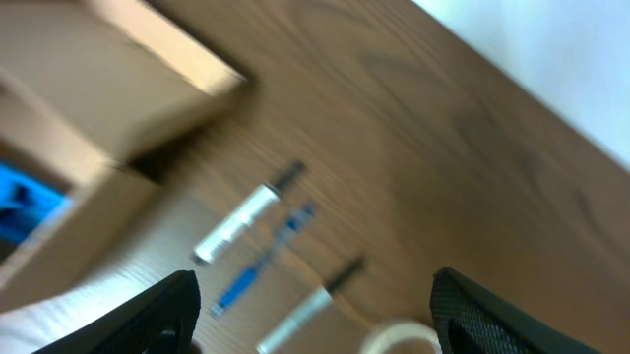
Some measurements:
How far left or right of the fingertips is the box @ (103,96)? No need to be exact.
Left: 17 cm

Which side would I find the tape roll on relative to my fingers, left or right?
Right

In the wrist camera image, does the gripper need to move up or down to point straight at the tape roll?
Down

